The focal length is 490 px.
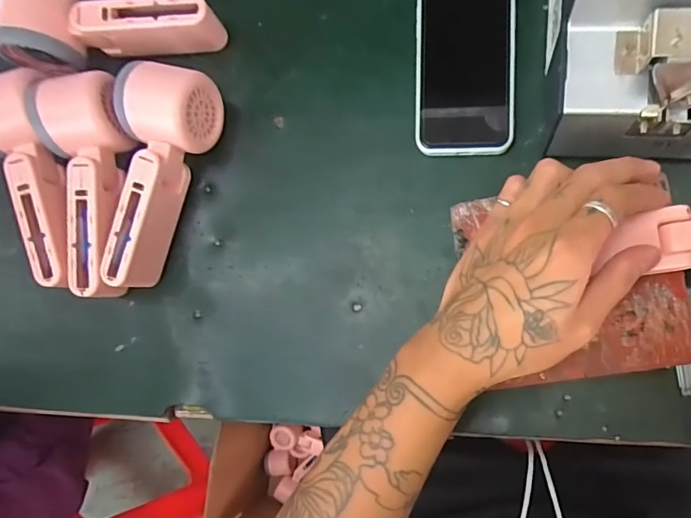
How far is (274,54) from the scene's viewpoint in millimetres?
440

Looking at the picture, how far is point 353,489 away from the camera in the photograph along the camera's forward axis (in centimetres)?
28.5

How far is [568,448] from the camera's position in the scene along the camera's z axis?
1.490 ft

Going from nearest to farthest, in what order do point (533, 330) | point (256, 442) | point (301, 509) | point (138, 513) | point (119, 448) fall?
point (533, 330)
point (301, 509)
point (138, 513)
point (256, 442)
point (119, 448)

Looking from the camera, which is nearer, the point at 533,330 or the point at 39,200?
the point at 533,330

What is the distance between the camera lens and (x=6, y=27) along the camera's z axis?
0.428 metres

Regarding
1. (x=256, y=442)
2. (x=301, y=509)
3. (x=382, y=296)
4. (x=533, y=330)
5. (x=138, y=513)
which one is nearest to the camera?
(x=533, y=330)

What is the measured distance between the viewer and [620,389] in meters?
0.325

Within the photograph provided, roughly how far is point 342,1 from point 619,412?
39.2 cm

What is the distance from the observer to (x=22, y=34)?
43.2 centimetres

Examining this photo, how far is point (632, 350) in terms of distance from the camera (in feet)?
0.964

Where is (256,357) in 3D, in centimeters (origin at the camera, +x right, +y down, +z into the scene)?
(-6.7, 8.0, 39.6)

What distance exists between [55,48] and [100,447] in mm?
905

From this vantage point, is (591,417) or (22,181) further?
(22,181)

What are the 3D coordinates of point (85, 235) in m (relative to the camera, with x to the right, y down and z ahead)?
(-0.191, -0.014, 0.411)

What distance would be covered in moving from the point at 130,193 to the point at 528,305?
0.299 metres

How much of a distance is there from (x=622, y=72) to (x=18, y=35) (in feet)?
1.421

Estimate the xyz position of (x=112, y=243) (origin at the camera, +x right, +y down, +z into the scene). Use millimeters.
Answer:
(-171, -9, 406)

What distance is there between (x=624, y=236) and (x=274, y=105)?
0.294m

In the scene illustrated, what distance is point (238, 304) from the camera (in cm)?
41.0

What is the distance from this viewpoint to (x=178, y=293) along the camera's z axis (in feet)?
1.467

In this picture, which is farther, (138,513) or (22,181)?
(138,513)

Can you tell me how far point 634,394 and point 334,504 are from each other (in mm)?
226
